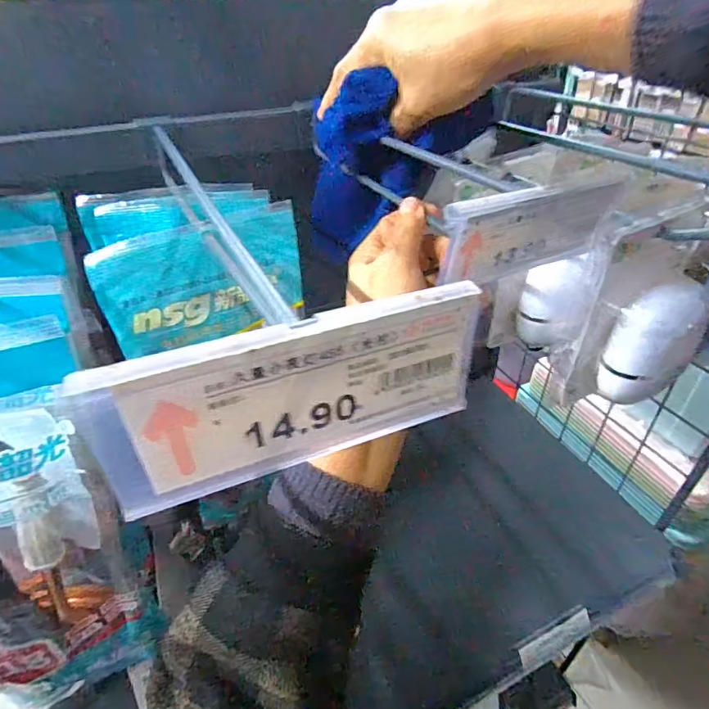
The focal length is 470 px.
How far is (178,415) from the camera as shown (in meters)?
0.11

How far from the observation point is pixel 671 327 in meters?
0.26

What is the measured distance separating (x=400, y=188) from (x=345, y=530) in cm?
24.0

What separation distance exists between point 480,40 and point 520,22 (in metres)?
0.02

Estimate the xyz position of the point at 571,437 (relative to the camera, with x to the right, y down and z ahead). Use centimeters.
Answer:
(31.5, 12.1, 67.6)

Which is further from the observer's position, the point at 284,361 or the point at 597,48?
the point at 597,48

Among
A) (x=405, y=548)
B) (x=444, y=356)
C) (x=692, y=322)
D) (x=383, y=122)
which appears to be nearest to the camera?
(x=444, y=356)

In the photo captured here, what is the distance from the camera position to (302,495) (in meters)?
0.25

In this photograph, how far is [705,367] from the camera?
1.554 ft

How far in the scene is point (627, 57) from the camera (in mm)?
203

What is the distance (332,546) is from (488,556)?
404 millimetres

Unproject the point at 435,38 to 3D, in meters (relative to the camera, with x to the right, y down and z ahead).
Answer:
(0.045, -0.175, 0.258)

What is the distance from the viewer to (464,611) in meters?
0.54

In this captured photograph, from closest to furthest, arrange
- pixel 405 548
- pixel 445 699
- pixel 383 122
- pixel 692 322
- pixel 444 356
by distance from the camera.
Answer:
pixel 444 356 → pixel 692 322 → pixel 383 122 → pixel 445 699 → pixel 405 548

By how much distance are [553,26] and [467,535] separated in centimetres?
53.6

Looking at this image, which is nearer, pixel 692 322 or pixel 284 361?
pixel 284 361

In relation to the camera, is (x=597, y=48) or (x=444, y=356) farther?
(x=597, y=48)

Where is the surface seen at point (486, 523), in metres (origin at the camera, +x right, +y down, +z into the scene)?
(0.170, 0.218, 0.599)

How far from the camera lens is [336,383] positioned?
125mm

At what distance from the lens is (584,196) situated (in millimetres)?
212

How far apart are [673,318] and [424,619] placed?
16.76 inches

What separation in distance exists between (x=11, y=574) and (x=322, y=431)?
0.739 ft

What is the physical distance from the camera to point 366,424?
13.7 cm
